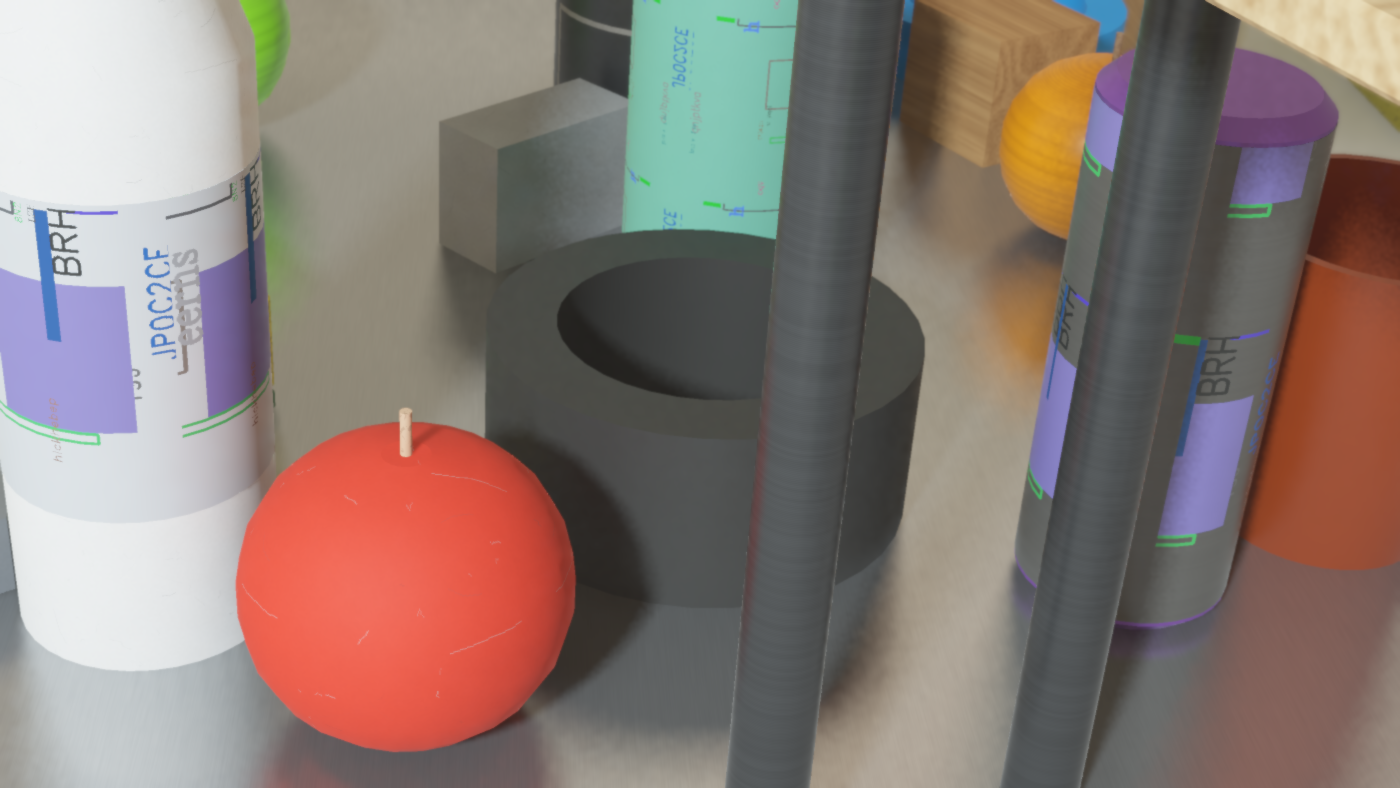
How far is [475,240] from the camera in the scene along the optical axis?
630 mm

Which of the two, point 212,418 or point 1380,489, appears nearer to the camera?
point 212,418

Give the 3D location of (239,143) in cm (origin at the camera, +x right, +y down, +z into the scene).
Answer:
(-9.4, -5.1, 40.6)

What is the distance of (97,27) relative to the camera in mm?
377

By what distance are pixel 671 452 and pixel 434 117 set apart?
310 millimetres

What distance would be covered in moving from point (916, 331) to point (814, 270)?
0.615ft

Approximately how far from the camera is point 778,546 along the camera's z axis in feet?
1.17

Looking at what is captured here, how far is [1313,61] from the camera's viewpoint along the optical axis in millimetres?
3194

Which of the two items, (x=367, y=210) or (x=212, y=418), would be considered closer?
(x=212, y=418)

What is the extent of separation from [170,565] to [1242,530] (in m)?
0.27

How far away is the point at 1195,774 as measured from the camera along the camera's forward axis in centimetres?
44.1

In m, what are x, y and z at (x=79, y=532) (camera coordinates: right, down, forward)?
(-0.134, 0.030, 0.430)

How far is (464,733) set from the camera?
0.41 metres

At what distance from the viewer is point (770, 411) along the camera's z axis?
345 millimetres

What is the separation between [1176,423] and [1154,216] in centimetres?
11.0

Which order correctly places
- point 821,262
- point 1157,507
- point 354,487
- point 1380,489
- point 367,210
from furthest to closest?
point 367,210, point 1380,489, point 1157,507, point 354,487, point 821,262

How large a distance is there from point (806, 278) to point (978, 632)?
0.585 feet

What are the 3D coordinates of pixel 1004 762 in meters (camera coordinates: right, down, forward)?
(0.065, 0.079, 0.427)

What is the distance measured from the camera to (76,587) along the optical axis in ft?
1.44

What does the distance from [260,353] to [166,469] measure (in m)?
0.03

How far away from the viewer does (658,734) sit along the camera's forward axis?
1.448 ft

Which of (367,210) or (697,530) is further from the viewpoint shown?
(367,210)

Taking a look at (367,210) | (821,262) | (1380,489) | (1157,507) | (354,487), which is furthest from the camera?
(367,210)
